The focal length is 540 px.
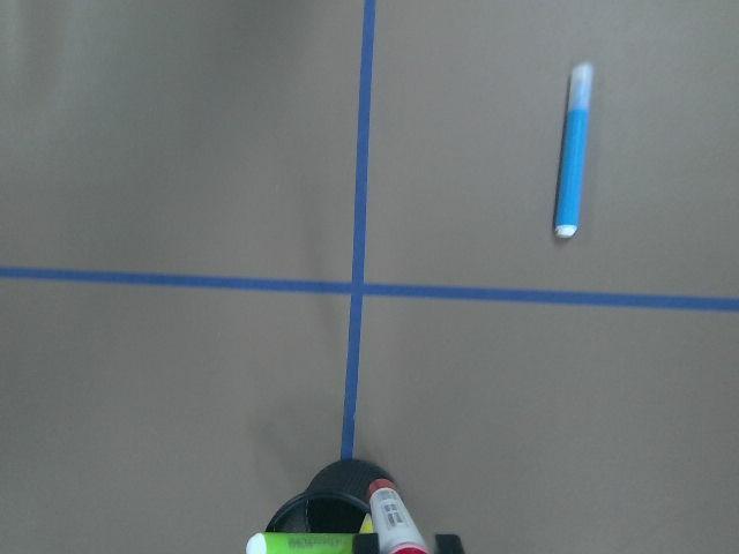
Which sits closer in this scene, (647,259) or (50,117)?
(647,259)

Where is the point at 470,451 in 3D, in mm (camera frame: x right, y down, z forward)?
(82, 141, 438)

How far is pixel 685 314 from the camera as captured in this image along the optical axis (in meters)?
0.42

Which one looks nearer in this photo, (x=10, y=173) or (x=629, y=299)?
(x=629, y=299)

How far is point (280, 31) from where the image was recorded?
473mm

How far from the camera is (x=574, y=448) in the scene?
0.43 m

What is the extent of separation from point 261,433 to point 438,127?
11.82 inches

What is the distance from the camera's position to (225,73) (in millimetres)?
477

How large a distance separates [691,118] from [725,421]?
0.797ft

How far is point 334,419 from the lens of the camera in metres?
0.45

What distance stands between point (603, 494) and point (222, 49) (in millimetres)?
496

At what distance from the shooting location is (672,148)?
430 mm

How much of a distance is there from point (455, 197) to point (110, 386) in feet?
1.13

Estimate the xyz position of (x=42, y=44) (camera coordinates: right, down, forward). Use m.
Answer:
(-0.307, -0.220, 0.500)

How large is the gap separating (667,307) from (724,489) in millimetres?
149

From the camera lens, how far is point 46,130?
0.49 metres

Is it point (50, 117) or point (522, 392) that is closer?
point (522, 392)

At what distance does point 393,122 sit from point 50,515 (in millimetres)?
462

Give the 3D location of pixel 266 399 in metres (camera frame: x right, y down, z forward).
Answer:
(-0.089, 0.104, 0.460)

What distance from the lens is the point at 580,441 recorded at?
1.411 feet

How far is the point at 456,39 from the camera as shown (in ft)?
1.49
